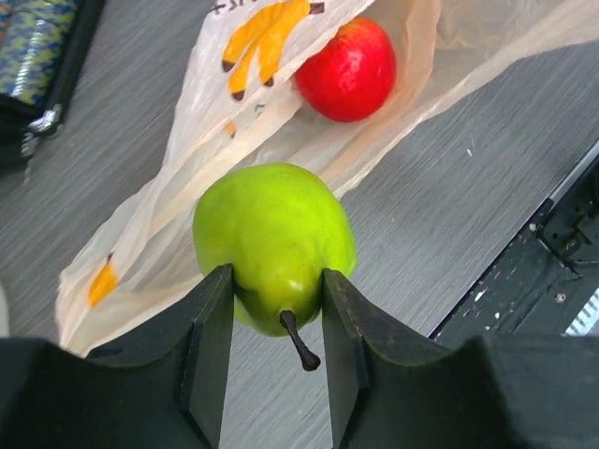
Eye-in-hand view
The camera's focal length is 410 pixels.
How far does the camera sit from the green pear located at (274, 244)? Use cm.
13.7 centimeters

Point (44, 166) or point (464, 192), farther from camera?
point (464, 192)

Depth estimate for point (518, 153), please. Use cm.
43.7 centimeters

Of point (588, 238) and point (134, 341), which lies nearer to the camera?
point (134, 341)

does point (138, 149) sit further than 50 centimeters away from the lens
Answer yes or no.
no

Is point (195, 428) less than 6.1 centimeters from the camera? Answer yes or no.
no

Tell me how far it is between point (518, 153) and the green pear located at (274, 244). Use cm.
39.4 centimeters

